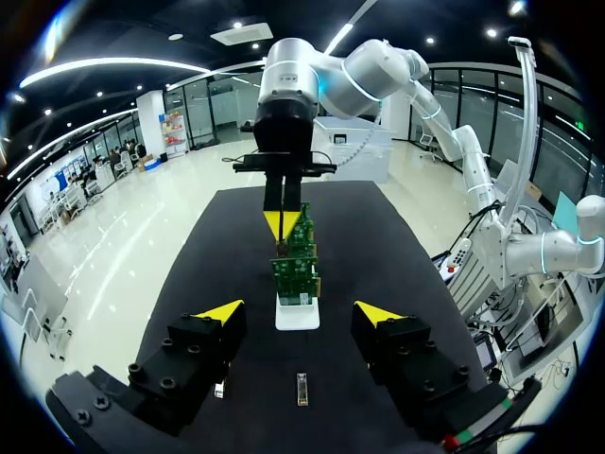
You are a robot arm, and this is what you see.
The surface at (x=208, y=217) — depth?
About 0.64 m.
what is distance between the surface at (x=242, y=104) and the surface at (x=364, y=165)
About 4.22 m.
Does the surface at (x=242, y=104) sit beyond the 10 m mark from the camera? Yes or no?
No.
